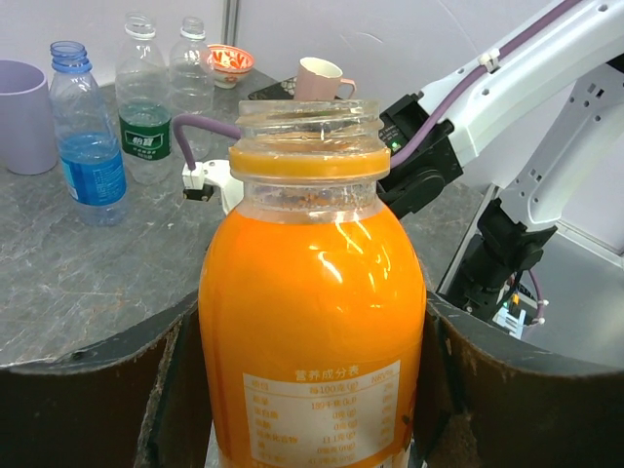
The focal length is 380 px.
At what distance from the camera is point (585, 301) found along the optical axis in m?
0.633

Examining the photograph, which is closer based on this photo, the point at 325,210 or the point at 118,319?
the point at 325,210

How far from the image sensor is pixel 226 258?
90 mm

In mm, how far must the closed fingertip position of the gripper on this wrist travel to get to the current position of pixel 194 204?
456

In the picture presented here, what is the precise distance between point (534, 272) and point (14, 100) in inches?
31.10

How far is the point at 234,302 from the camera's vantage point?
0.281 feet

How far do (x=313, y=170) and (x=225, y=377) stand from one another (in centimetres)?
4.6

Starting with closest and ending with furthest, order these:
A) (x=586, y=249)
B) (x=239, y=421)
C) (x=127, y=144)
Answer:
(x=239, y=421), (x=127, y=144), (x=586, y=249)

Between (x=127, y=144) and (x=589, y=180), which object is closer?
(x=127, y=144)

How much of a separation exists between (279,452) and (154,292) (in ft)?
1.319

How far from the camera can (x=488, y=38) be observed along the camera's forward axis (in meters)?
0.685

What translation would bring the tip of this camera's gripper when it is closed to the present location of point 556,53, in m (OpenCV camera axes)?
(0.182, -0.157, 0.136)

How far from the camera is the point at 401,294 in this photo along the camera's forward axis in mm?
90

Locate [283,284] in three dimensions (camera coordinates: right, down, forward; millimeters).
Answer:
(-7, 10, 82)

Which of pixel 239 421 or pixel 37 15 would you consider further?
pixel 37 15

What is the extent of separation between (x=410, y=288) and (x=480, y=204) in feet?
2.407

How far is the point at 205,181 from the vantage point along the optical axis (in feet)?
1.138

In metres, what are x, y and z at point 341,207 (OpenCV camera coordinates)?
(0.006, -0.007, 0.090)

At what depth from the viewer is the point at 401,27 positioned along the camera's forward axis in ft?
2.467

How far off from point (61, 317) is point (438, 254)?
1.708 ft

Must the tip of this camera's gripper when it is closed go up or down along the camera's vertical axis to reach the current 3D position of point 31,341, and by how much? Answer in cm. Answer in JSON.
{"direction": "down", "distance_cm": 8.8}

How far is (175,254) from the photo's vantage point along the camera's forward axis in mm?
492

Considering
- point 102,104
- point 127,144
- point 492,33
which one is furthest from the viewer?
point 492,33

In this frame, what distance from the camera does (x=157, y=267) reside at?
0.473 m

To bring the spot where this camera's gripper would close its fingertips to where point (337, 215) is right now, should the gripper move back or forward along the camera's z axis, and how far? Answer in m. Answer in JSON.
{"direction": "back", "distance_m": 0.060}

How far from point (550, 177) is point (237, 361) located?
0.464m

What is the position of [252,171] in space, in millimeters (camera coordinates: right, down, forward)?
(-15, -15, 88)
